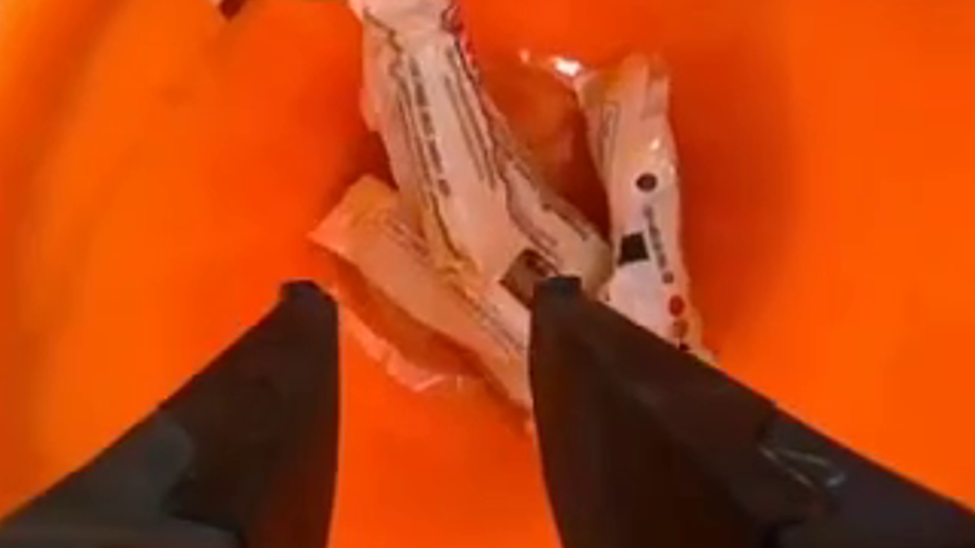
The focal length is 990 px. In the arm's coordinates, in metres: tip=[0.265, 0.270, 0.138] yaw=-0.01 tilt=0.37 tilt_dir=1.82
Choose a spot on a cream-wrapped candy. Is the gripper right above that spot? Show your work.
Cream-wrapped candy: pixel (455, 305)
Going straight down, the gripper lands at: (443, 241)
Error right in the image ≈ 0.003 m
Error up in the image ≈ -0.015 m
Image right, in the arm's axes = (cos(yaw), sin(yaw)) = (cos(-0.01), sin(-0.01)) = (1.000, -0.010)
Image up, in the arm's axes = (-sin(yaw), cos(yaw)) = (0.010, 1.000)
Move = error right * image right + error up * image up = 0.003 * (1.000, -0.010) + (-0.015) * (0.010, 1.000) = (0.003, -0.015) m
Target = tip + move = (0.265, 0.270) + (0.003, -0.015) = (0.268, 0.255) m
Length of the move = sqrt(0.003^2 + (-0.015)^2) = 0.015 m
Lined up (within 0.02 m)? 0.015 < 0.02, so yes
